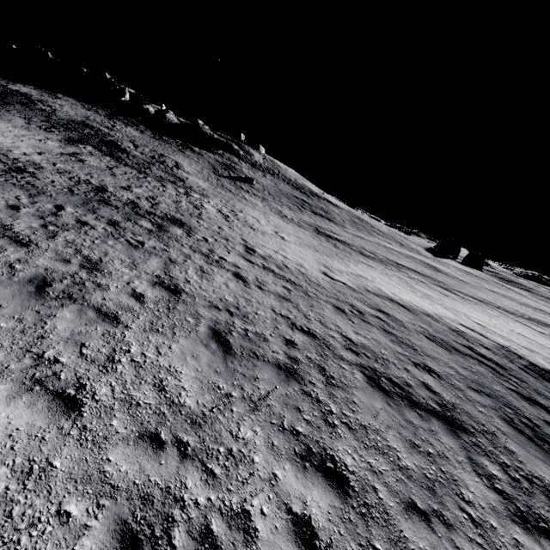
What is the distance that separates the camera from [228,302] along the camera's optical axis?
8188 millimetres

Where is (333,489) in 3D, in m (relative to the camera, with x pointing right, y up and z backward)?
(0.88, -3.19, -4.10)

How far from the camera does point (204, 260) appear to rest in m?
11.0

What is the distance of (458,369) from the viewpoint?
31.1 ft

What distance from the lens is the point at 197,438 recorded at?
160 inches

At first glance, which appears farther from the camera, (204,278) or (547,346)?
(547,346)

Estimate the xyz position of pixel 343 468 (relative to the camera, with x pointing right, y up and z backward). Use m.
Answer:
(1.11, -3.14, -4.46)

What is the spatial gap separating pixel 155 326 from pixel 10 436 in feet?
9.65

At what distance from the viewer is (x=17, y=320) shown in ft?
16.0

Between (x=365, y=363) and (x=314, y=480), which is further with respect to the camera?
(x=365, y=363)

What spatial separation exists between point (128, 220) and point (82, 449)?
36.7ft

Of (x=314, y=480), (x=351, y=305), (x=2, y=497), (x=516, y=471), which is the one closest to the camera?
(x=2, y=497)

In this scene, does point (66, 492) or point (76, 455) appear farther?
point (76, 455)

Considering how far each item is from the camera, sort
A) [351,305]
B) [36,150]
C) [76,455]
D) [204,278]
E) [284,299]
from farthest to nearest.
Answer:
1. [36,150]
2. [351,305]
3. [284,299]
4. [204,278]
5. [76,455]

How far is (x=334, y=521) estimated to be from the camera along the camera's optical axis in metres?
3.70

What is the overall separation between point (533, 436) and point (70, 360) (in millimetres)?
10975

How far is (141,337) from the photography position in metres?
5.59

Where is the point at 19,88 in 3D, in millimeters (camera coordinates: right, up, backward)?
(-37565, 27464, -40406)

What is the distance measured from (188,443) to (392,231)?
259ft

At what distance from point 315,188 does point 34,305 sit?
78880 millimetres

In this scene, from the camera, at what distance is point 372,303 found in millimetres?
13234

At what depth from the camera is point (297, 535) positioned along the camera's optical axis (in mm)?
3385

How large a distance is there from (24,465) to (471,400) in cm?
981
